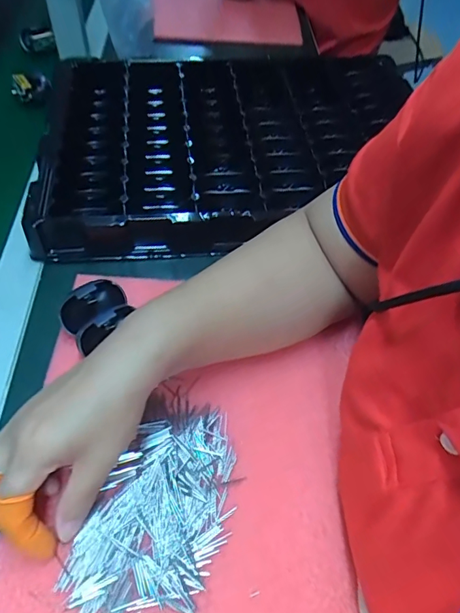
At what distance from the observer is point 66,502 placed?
0.290 metres

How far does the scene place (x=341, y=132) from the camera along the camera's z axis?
571 mm

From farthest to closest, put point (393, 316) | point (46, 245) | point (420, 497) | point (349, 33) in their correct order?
point (349, 33) → point (46, 245) → point (393, 316) → point (420, 497)

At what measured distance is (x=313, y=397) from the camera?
1.227 feet

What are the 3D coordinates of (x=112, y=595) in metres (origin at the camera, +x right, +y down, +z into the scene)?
(-0.071, 0.175, 0.284)

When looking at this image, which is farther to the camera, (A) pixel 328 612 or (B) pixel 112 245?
(B) pixel 112 245

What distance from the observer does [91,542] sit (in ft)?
0.987

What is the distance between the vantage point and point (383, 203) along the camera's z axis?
30.2 centimetres

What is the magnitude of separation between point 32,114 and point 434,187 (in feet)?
2.134

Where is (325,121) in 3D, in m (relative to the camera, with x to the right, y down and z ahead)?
(0.118, -0.231, 0.585)

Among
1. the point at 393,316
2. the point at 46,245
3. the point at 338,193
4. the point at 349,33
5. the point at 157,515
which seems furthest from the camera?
the point at 349,33

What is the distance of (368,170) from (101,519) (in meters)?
0.296

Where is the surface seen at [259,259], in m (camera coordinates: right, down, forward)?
(0.024, -0.038, 0.381)

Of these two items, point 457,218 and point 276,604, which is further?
point 276,604

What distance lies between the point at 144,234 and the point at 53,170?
0.131m

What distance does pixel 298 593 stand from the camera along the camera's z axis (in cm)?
29.0

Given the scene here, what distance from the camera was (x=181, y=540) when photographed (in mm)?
304

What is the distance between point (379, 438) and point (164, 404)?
17.0 centimetres

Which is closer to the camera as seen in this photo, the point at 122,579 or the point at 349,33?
the point at 122,579

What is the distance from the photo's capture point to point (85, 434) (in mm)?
283

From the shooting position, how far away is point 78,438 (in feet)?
0.923

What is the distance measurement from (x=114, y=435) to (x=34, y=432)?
47 mm

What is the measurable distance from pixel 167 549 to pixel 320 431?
0.446 ft
